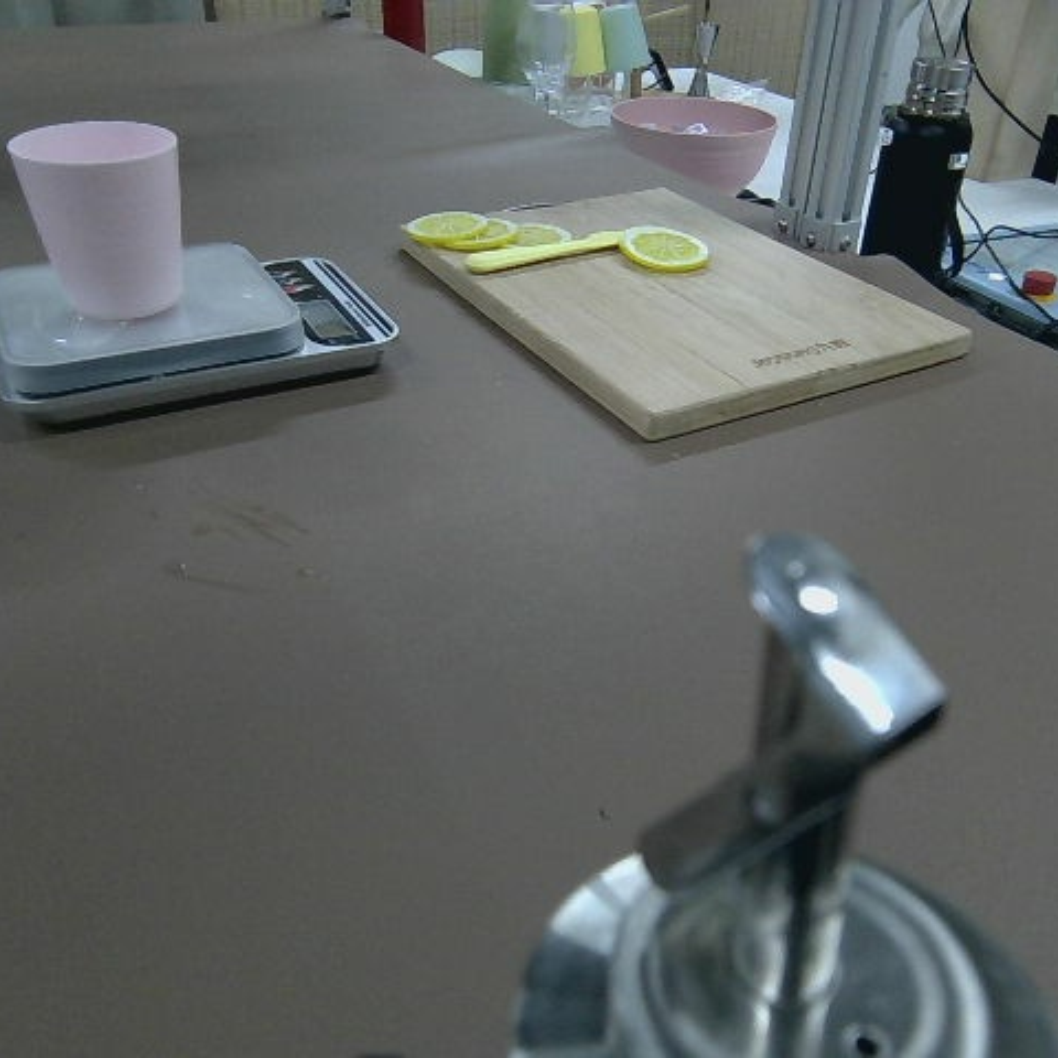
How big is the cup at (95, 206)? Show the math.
Real size ≈ 10.6 cm
Opposite edges: (90, 121), (103, 319)
Apparent size = √((103 − 90)² + (319 − 121)²) = 198 px
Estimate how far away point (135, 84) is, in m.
1.163
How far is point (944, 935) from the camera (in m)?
0.207
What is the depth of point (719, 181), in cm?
115.2
